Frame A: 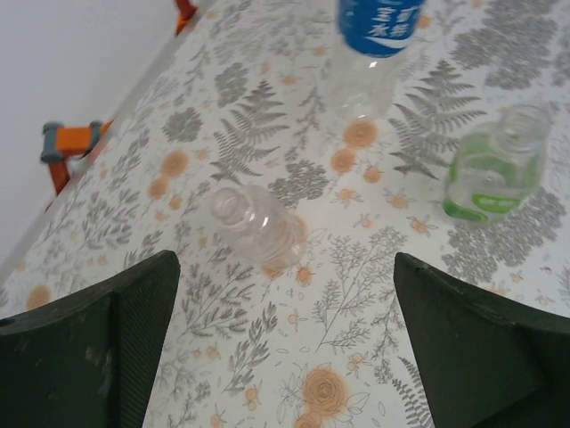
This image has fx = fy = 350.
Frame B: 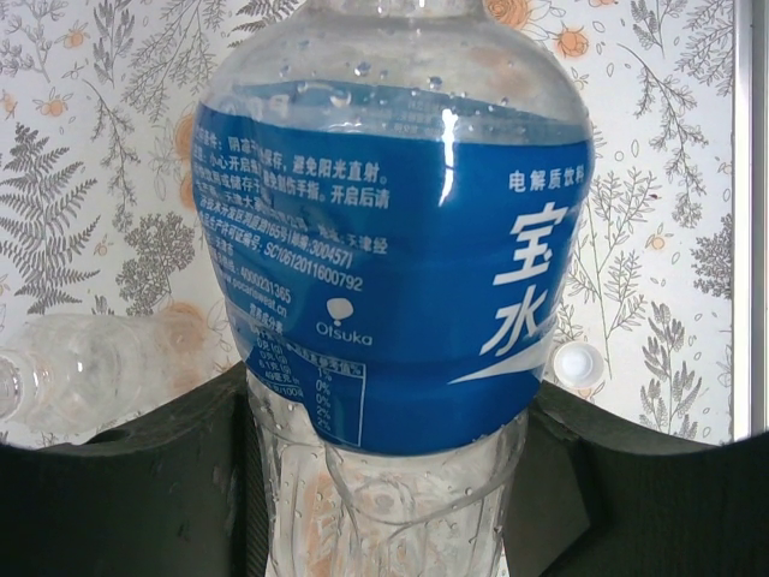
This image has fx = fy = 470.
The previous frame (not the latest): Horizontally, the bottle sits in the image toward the right.
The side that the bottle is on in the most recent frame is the left.
